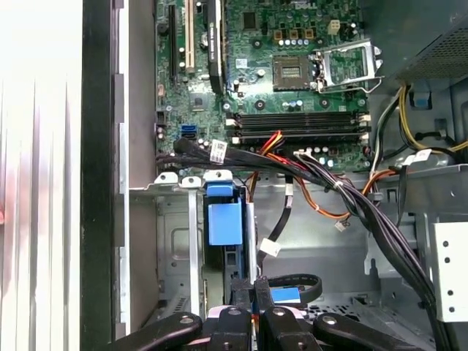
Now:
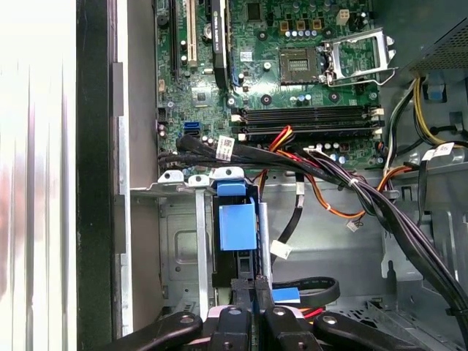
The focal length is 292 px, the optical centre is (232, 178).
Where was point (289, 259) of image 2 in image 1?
[279, 257]
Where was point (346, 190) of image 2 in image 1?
[334, 192]
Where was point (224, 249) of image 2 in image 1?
[212, 244]
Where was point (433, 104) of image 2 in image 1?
[418, 111]
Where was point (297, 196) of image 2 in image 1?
[286, 197]
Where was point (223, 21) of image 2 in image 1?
[218, 32]
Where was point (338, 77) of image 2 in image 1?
[329, 84]
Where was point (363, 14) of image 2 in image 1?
[353, 25]
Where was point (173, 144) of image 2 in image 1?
[171, 146]
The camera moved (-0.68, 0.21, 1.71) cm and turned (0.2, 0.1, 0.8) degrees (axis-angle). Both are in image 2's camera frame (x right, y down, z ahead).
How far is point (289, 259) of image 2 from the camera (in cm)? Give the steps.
In image 1: (279, 257)
Lens distortion: small
Corrected for the turn = (279, 257) rotated by (-0.2, -0.1, -0.8) degrees = (280, 257)
Shift in x = 280 - 289 = -9 px, too small to triangulate
Estimated depth: about 31.9 cm
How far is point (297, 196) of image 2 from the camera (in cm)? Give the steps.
In image 1: (286, 197)
Lens distortion: small
Corrected for the turn = (286, 197) rotated by (-0.2, -0.1, -0.8) degrees = (286, 197)
Shift in x = 286 - 297 = -11 px
Pixels from centre = 286 - 232 = 54 px
Depth = (focal length * move right - pixels from centre * move ahead) / shift = (292 * (-0.68) - 54 * 1.71) / (-11) = (-198.56 - 92.34) / (-11) = -290.9 / (-11) = 26.4 cm
